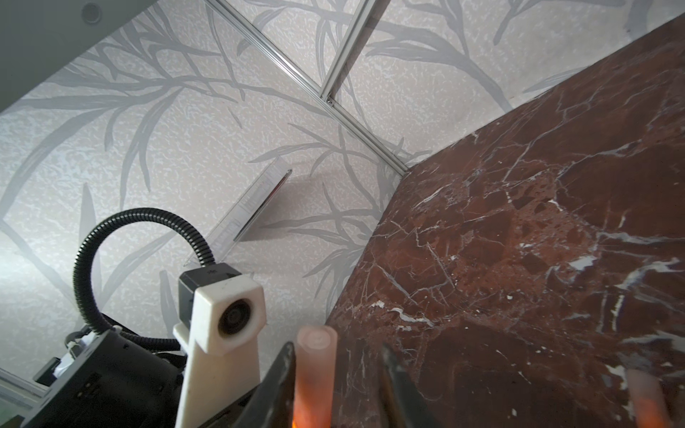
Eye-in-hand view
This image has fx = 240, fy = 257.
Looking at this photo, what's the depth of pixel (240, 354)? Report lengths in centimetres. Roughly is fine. 14 cm
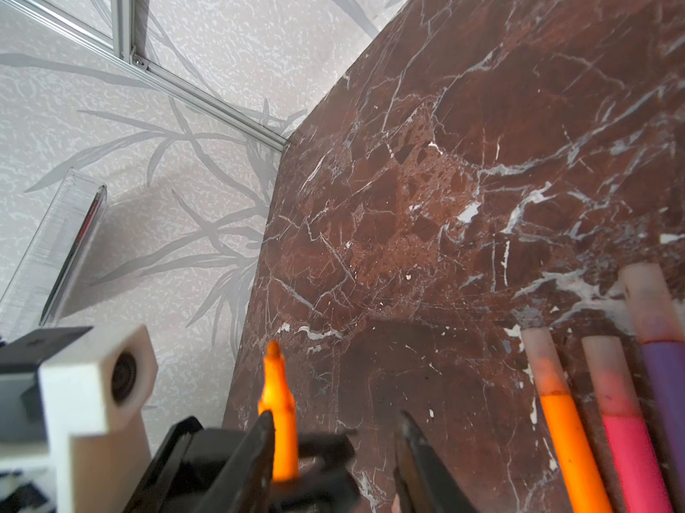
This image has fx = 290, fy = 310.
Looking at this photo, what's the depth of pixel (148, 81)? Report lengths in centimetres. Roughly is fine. 66 cm
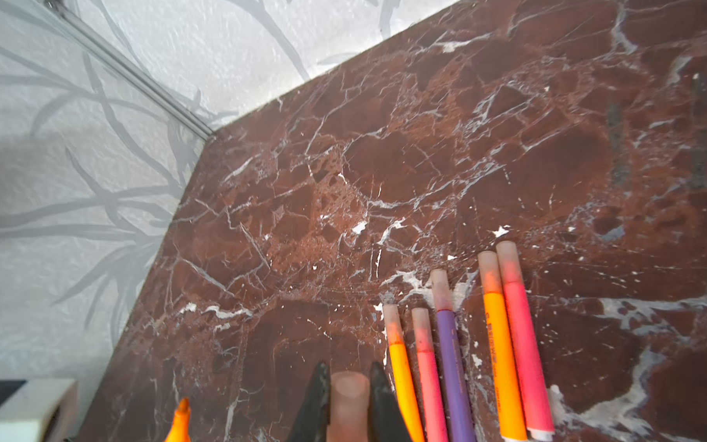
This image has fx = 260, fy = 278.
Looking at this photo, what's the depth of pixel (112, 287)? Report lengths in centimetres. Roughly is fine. 58 cm
